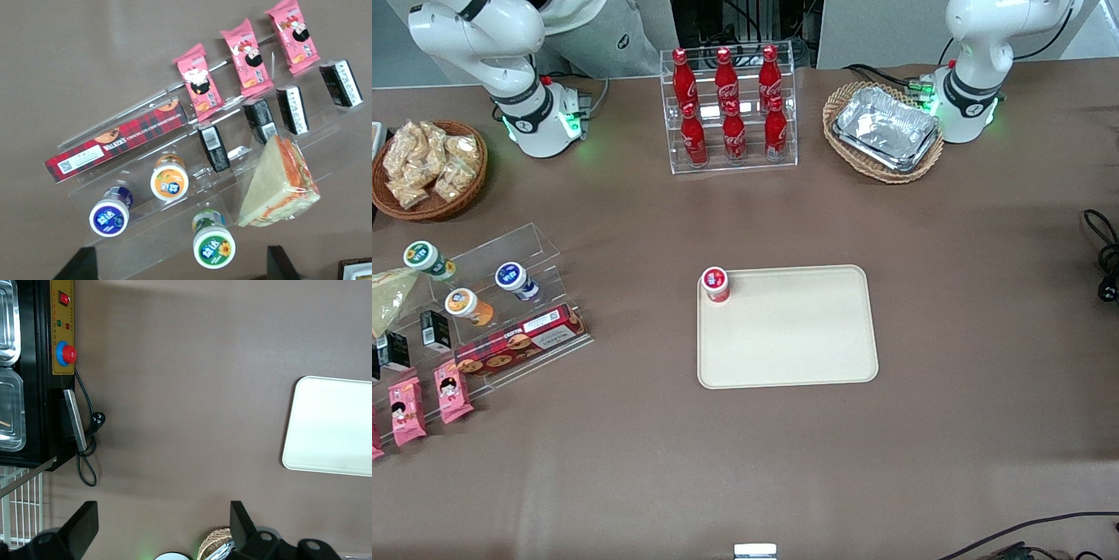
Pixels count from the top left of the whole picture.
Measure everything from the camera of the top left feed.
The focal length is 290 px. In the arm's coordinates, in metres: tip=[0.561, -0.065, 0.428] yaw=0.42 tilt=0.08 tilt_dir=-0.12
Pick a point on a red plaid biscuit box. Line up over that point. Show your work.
Red plaid biscuit box: pixel (116, 147)
Where the gripper would land: (184, 143)
Offset right in the image ≈ -0.109 m
Offset up in the image ≈ 0.008 m
Image right, in the arm's axes = (cos(yaw), sin(yaw)) = (cos(0.42), sin(0.42)) = (0.913, 0.408)
Image up, in the arm's axes = (-sin(yaw), cos(yaw)) = (-0.408, 0.913)
Move = offset right · image right + offset up · image up = -0.109 · (0.913, 0.408) + 0.008 · (-0.408, 0.913) = (-0.103, -0.037) m
Goal = tip + move = (0.561, -0.065) + (-0.103, -0.037) = (0.458, -0.102) m
Length of the move = √((-0.103)² + (-0.037)²) = 0.109 m
Lined up already (within 0.02 m)? 0.109 ≥ 0.02, so no
